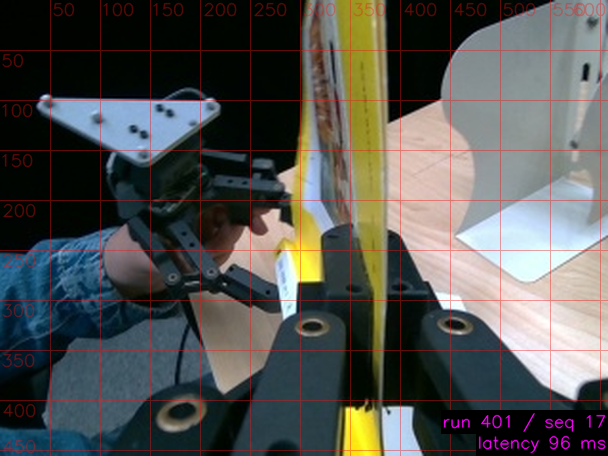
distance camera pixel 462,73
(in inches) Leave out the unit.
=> 12.1
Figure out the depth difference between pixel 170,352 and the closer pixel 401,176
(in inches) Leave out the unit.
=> 32.1
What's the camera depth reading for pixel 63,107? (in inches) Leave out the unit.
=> 9.3
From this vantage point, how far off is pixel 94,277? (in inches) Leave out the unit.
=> 13.1
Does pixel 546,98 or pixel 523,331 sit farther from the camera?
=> pixel 546,98
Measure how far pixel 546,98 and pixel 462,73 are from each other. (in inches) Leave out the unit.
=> 4.0
